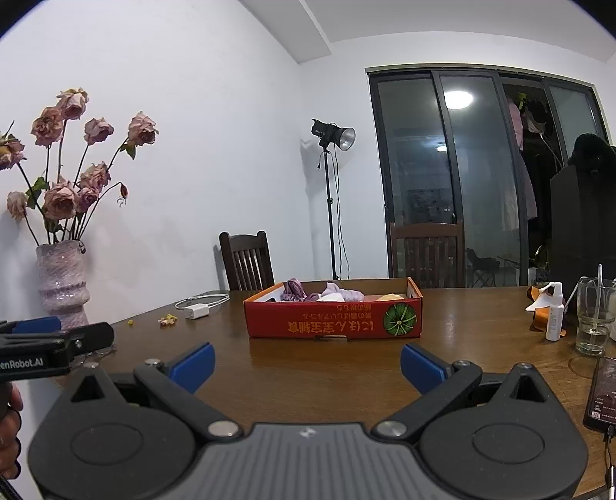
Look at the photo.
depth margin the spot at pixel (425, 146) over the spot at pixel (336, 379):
65.4 inches.
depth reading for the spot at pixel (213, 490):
1.5 inches.
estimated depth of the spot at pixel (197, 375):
4.4 inches.
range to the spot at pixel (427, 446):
1.9 inches.
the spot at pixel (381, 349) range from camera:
17.3 inches.
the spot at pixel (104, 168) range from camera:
18.8 inches.
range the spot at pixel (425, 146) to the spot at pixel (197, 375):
95.5 inches.
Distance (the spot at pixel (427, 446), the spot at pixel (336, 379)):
12.9 inches.
